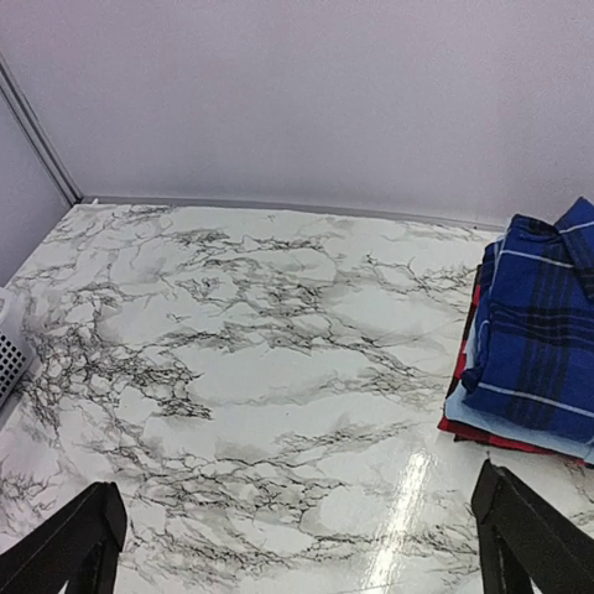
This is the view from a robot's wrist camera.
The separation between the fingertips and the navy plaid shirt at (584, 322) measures 27 centimetres.
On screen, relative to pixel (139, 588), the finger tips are higher.
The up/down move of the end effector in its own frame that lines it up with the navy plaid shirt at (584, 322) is 4 centimetres down.
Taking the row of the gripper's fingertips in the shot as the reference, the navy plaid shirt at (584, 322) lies above it.
